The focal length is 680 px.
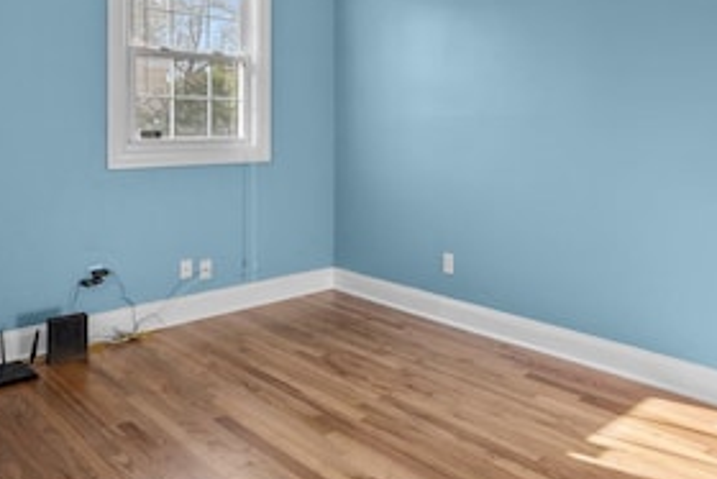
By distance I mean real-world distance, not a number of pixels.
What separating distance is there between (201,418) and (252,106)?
84.6 inches

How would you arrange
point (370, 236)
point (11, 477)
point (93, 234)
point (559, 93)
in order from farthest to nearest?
point (370, 236)
point (93, 234)
point (559, 93)
point (11, 477)

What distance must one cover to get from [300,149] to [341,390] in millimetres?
2046

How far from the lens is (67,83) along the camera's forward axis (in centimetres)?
377

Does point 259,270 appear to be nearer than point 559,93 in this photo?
No

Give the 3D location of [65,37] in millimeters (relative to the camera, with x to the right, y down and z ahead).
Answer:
(-1532, -1104, 3720)

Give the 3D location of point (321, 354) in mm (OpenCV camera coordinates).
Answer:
(-159, 556, 3708)

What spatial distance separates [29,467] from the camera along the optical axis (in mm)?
2732

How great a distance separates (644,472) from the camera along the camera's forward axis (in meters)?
2.41

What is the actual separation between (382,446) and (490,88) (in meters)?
2.03

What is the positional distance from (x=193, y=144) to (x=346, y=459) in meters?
2.35

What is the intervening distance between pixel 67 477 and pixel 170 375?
0.91 metres

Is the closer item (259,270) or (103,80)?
(103,80)

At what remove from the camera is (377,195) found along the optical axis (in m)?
4.66

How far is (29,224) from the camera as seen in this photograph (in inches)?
149

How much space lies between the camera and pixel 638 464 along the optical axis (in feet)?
8.10

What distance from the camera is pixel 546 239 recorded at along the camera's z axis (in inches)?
141

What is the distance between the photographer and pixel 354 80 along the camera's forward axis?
472cm

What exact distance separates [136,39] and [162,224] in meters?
1.08

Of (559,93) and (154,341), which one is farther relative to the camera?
(154,341)

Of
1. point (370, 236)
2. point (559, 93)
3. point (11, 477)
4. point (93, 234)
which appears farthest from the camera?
point (370, 236)

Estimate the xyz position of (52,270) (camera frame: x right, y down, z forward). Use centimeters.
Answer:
(-156, 11, 390)

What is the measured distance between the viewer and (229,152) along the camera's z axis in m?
4.43
